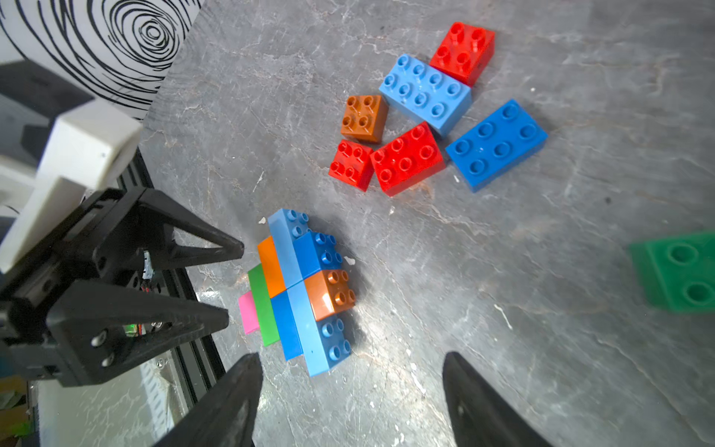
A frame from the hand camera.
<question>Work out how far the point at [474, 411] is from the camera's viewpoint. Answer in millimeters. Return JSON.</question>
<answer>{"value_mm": 72}</answer>
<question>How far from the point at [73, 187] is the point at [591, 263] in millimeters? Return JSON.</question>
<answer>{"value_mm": 281}</answer>
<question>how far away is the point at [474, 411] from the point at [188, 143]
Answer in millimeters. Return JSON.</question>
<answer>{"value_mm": 433}</answer>
